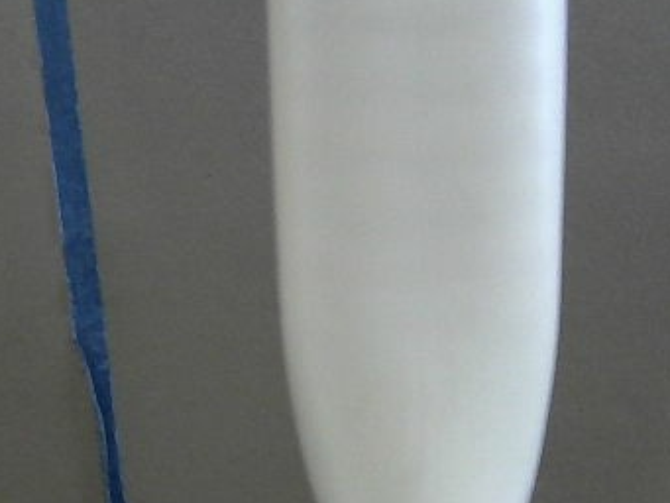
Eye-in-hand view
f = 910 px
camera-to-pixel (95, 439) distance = 27.1 centimetres
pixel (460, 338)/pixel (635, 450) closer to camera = pixel (460, 338)
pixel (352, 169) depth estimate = 14.1 centimetres
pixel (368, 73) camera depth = 14.2 centimetres
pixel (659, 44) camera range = 24.6 centimetres
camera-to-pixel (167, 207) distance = 26.4 centimetres
